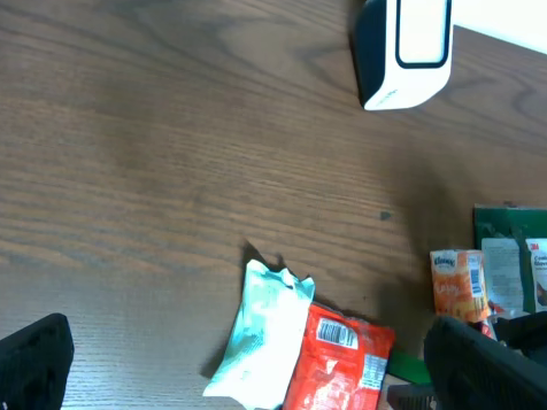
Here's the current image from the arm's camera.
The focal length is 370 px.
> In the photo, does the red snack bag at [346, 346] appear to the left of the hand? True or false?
false
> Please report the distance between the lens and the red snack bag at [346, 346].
36.3 cm
